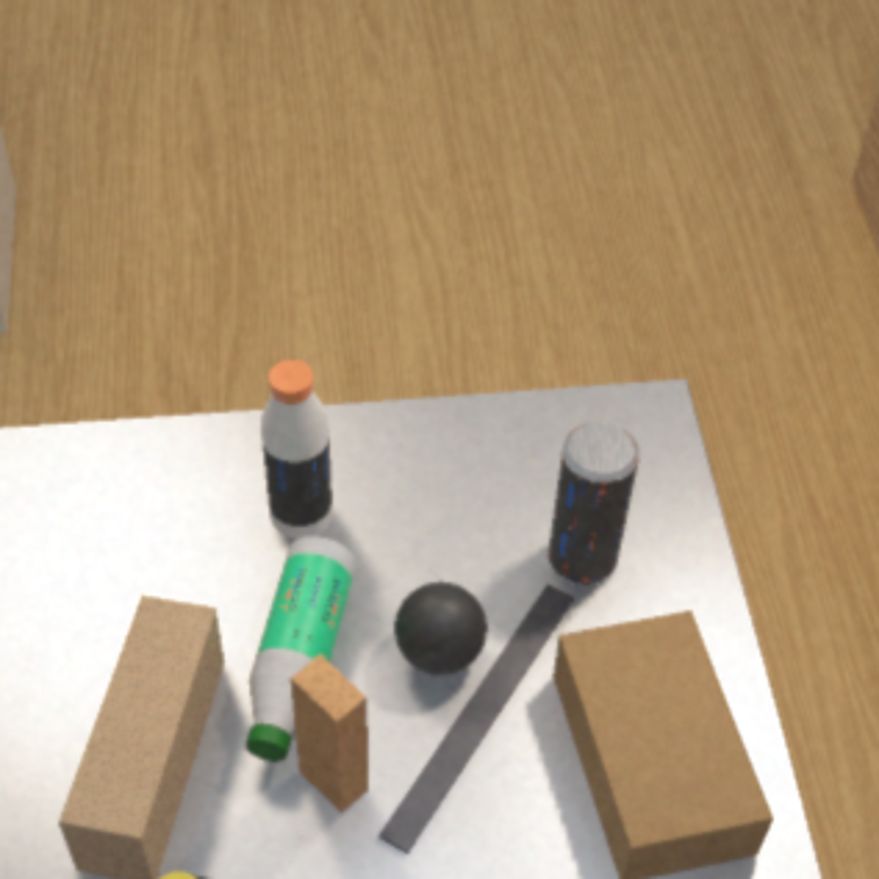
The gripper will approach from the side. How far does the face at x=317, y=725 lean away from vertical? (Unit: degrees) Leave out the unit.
1
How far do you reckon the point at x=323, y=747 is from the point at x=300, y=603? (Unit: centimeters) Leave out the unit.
13.0
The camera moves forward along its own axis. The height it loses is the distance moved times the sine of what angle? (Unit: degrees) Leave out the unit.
51
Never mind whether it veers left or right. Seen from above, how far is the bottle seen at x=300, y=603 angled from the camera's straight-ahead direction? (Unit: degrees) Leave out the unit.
9
